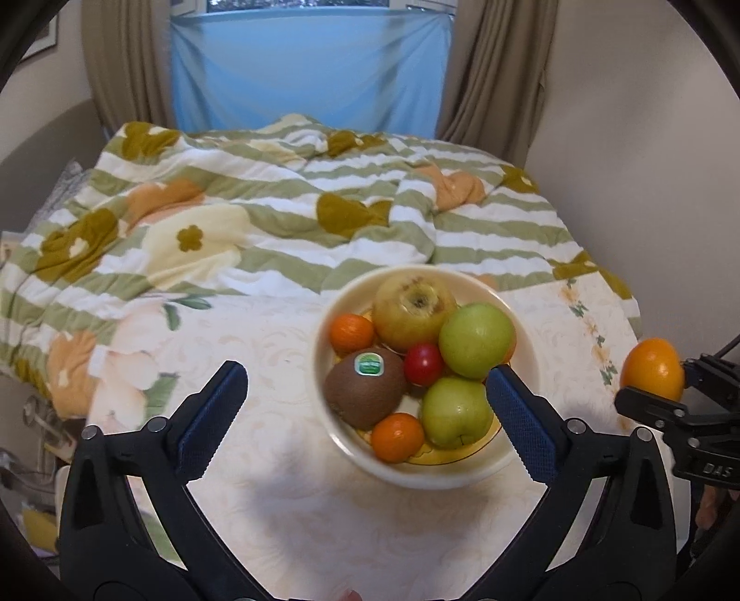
How far does the camera sit from the pale floral cloth at (259, 352), in m?
0.237
Find which of pixel (356, 162) and the cream bowl at (416, 472) lies farther from the camera.
pixel (356, 162)
Please tell me the depth of the cherry tomato at (423, 363) as seen from the camera. I need it in m.
0.187
For this image, determine the depth of the yellow apple at (414, 310). I need it in m.
0.208
